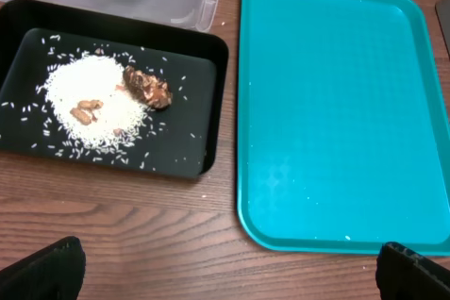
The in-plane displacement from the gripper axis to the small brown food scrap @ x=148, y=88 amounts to 10 cm to the left and 3 cm down.
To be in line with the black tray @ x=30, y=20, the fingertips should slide 25 cm to the left.
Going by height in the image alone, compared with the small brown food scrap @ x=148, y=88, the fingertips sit lower.
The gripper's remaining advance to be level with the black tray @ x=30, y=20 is 33 cm.
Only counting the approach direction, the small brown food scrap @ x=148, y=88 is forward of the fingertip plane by 29 cm.
